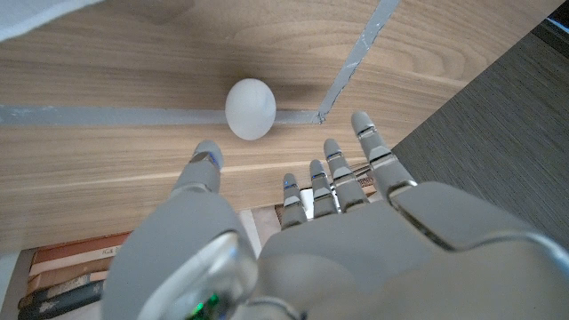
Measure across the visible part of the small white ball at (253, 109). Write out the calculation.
Real span ≈ 4.2 cm
Endpoints: (225, 109), (276, 109)
Span in pixels = 276 − 225 = 51 px
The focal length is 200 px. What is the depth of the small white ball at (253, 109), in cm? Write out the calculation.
Distance = focal length × real span / span in pixels = 200 × 4.2 / 51 = 16.5 cm
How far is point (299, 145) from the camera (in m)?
0.297
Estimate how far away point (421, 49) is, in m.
0.215
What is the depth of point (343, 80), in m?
0.218
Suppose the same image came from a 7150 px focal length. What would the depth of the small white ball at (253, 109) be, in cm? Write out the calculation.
Distance = focal length × real span / span in pixels = 7150 × 4.2 / 51 = 588.8 cm
